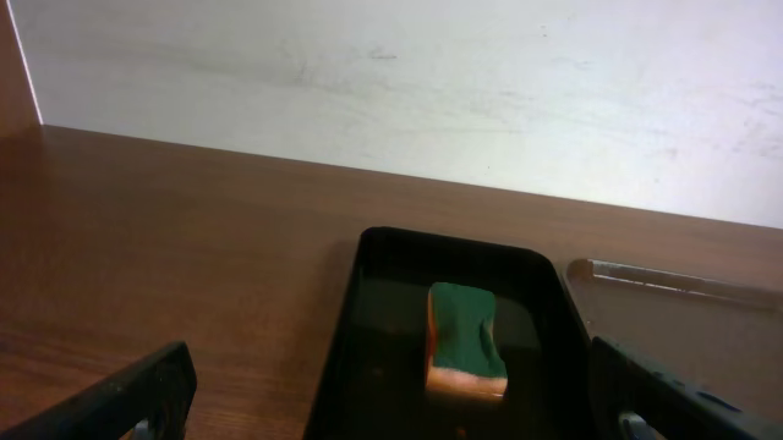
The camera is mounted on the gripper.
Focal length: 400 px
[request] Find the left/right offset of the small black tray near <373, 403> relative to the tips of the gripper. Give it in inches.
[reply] 0.5in to the left.
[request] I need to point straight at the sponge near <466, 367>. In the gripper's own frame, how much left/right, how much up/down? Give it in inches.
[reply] 2.1in to the right, 5.7in down.
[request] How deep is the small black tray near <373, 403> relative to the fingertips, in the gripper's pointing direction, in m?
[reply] Approximately 0.120m.
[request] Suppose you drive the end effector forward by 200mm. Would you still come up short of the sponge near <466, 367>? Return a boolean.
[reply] False
